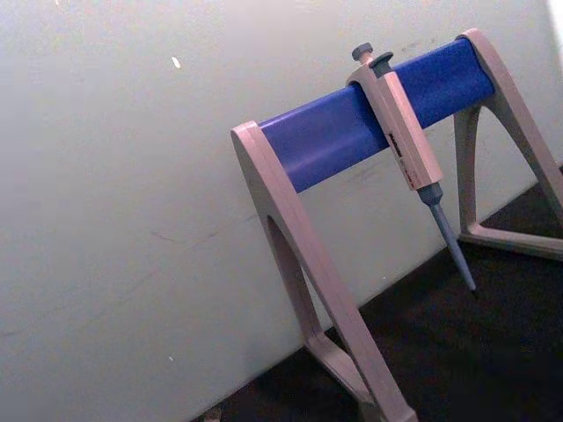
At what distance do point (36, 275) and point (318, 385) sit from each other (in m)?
0.287

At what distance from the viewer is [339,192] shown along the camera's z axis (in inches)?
16.59

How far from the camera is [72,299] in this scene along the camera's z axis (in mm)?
348

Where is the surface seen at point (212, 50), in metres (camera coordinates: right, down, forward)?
(-0.070, -0.154, 0.342)

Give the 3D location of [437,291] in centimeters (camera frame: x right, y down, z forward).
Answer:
(15.2, 8.4, 34.0)

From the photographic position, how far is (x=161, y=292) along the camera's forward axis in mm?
378

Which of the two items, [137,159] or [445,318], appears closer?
[445,318]

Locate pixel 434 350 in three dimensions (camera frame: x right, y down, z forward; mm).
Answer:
(119, 114, 271)

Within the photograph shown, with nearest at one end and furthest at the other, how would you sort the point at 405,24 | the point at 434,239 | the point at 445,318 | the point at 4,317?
the point at 445,318
the point at 4,317
the point at 405,24
the point at 434,239

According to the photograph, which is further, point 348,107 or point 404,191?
point 404,191

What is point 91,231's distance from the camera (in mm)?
341

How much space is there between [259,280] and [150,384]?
172mm

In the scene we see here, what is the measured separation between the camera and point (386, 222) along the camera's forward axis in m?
0.449

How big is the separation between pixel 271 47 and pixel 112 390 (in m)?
0.414

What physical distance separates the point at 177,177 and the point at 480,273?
1.032 feet

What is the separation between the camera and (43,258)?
0.331 m

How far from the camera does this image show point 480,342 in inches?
10.12

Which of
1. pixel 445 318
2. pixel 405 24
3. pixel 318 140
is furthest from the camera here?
pixel 405 24

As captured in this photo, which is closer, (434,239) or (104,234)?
(104,234)

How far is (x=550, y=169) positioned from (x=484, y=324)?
0.414 ft

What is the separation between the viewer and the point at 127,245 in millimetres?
355

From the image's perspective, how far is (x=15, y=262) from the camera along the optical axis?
1.060ft

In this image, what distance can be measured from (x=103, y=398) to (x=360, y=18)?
51.3cm
